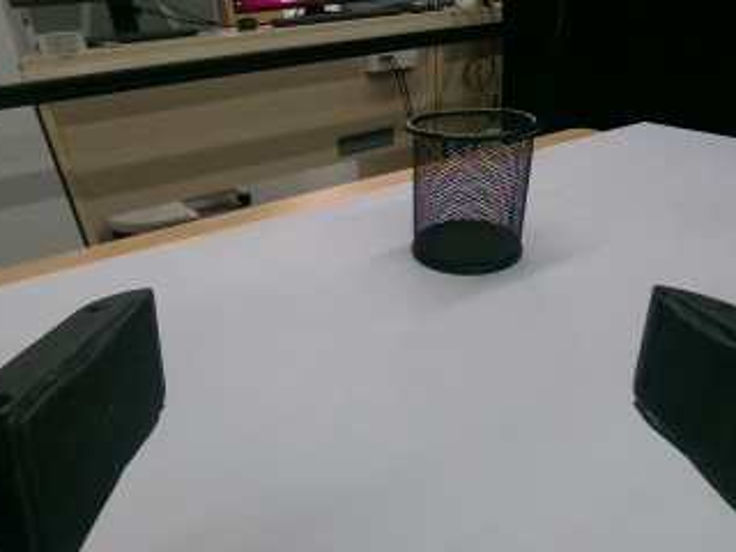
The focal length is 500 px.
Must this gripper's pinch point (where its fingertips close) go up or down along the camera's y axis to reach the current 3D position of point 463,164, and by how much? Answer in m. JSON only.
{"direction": "up", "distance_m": 0.077}

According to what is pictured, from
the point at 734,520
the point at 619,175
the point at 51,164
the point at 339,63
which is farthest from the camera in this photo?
the point at 339,63

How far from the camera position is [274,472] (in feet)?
0.700

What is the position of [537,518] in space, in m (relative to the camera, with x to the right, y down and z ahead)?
(0.063, 0.091, 0.190)

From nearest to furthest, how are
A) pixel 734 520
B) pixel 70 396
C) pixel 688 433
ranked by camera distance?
pixel 70 396 < pixel 688 433 < pixel 734 520

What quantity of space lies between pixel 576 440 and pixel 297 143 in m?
1.439

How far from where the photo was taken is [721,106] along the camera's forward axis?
1323 millimetres

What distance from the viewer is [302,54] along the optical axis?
1.131 meters

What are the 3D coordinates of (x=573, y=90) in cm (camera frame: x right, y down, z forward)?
(61.6, -55.6, 152.1)

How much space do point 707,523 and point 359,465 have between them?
0.426 feet

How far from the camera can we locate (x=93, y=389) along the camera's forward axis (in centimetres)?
6.6

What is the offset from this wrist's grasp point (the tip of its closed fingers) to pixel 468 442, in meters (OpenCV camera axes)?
(0.040, 0.068, 0.111)

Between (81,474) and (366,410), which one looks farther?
(366,410)

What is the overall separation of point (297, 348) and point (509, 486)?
139 mm

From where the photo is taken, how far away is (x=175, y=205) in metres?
1.936

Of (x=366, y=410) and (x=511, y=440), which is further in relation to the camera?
(x=366, y=410)

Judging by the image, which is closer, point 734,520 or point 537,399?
point 734,520

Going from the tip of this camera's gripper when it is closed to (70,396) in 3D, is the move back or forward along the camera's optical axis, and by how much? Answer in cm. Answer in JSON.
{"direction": "back", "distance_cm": 5.1}

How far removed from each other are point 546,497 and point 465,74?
172.2 centimetres

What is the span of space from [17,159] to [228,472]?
1.292 metres

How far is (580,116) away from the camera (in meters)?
1.576

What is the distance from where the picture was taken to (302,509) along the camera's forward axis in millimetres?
197

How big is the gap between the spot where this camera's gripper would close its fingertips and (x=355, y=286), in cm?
23.9

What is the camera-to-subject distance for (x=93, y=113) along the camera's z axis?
1229 millimetres

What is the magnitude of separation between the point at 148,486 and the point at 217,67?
1028 mm

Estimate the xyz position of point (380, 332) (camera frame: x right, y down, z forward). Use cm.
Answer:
(0.7, 3.4, 30.1)

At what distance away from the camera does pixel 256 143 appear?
147.6cm
